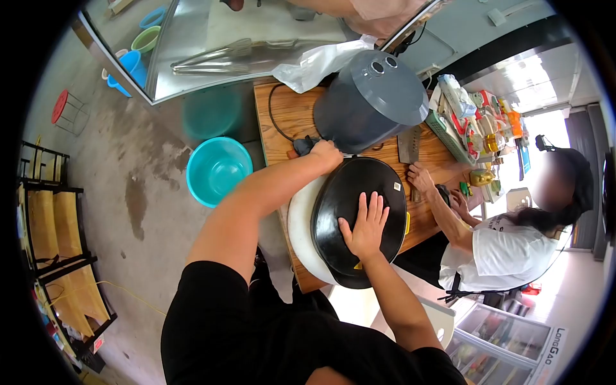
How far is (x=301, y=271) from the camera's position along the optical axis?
0.568m

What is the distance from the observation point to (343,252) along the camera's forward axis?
0.471 meters

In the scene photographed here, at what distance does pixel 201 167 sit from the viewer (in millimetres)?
963

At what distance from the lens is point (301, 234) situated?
0.533m

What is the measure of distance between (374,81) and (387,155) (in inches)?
14.39

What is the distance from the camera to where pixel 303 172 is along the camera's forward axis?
39.2 cm

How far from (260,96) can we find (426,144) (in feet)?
2.315

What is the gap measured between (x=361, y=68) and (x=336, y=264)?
472mm

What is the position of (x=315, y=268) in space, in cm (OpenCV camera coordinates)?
(-0.5, 20.7, 54.8)

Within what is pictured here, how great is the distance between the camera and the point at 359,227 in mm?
455

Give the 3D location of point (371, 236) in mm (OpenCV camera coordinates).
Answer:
(127, 92, 446)

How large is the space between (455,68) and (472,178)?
68.2 centimetres

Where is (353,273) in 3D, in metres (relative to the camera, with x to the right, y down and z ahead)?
(0.095, 0.200, 0.487)

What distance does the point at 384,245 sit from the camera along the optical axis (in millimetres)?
578

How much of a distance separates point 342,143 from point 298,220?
0.917 feet

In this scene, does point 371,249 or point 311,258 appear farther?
point 311,258

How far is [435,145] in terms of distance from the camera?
0.794m

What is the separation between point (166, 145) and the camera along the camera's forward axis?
1023 mm

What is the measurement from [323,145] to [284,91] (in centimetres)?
26.2
